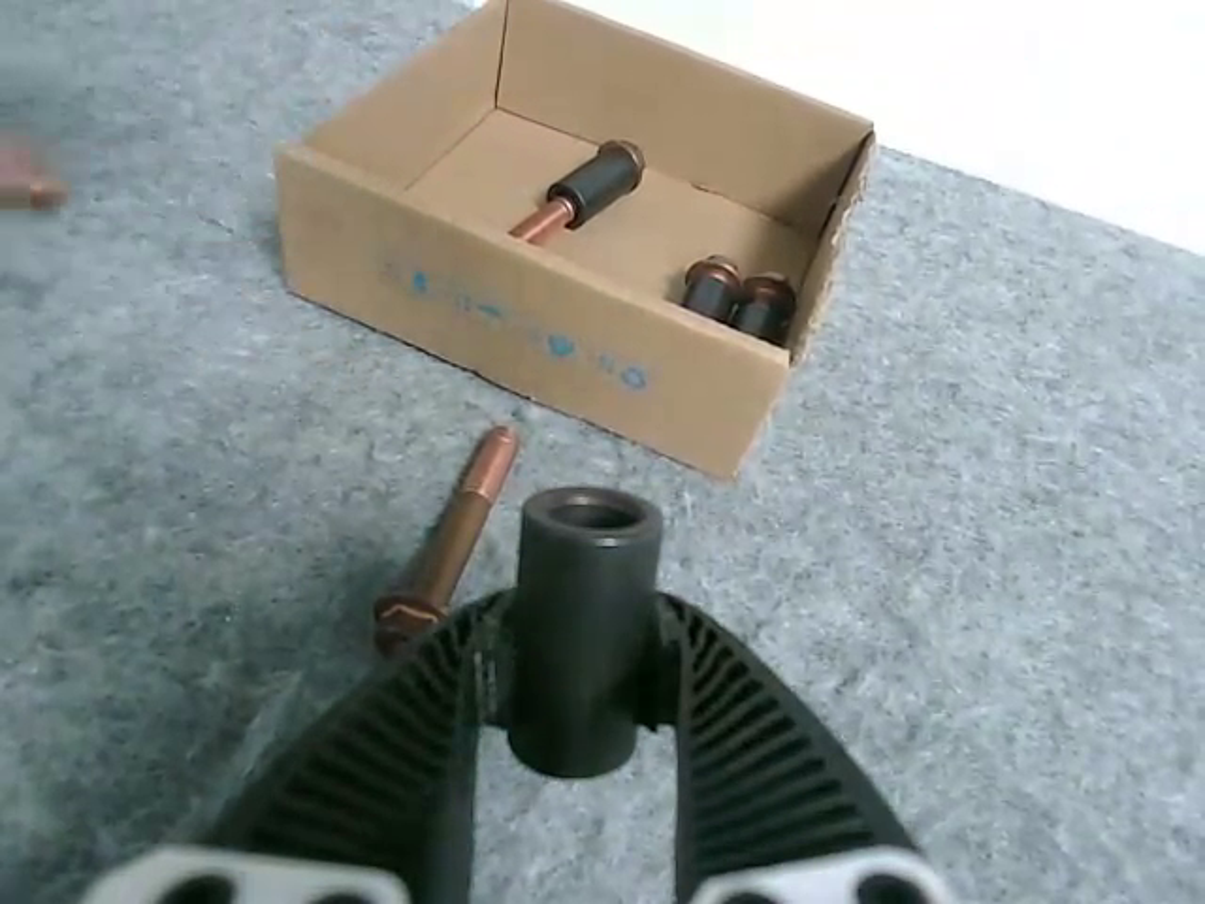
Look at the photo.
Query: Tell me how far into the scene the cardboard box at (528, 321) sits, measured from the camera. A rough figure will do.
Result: 0.24 m
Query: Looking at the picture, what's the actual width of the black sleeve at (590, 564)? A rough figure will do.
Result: 0.02 m
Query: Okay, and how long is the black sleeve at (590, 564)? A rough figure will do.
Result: 0.04 m
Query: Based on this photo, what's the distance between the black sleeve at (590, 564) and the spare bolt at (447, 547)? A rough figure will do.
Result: 0.11 m
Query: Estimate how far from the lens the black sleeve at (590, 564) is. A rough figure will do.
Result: 0.11 m
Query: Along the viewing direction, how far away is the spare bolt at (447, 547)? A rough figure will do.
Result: 0.21 m
